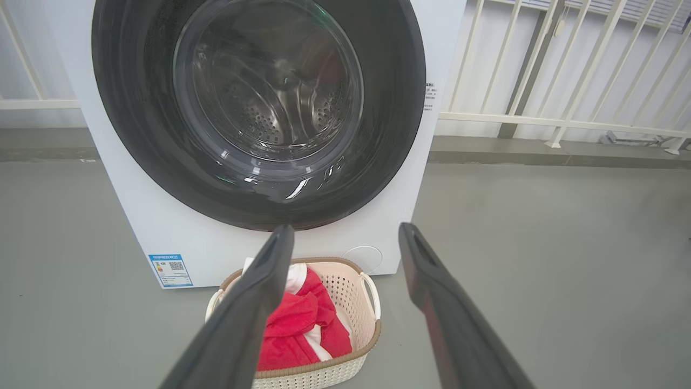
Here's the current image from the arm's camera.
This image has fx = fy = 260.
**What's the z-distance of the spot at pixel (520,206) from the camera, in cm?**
115.9

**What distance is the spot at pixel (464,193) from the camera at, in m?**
1.225

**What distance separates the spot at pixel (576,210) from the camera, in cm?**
116.3

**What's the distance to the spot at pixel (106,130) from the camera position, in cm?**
42.5

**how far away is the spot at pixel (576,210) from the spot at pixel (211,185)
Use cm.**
146.0

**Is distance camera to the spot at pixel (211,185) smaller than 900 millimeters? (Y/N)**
Y

